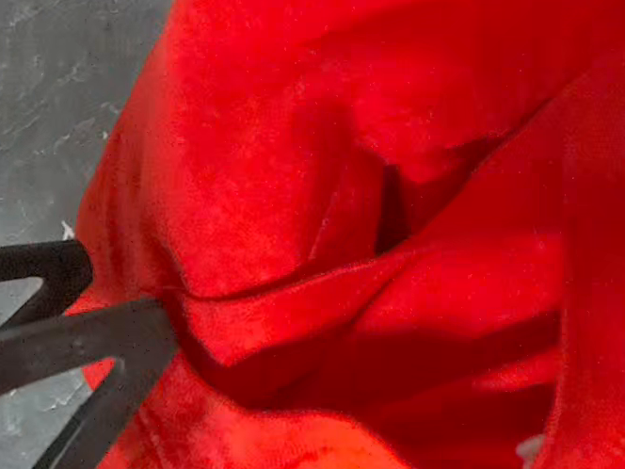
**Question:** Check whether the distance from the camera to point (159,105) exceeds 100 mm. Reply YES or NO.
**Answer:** YES.

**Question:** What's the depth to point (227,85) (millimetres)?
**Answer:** 155

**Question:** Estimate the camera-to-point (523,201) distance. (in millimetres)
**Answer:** 140

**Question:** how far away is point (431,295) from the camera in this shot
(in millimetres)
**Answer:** 155

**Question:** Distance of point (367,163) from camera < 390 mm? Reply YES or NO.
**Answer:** YES.

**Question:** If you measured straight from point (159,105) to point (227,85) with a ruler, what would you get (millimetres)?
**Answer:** 20

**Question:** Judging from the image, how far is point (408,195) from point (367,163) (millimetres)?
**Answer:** 15

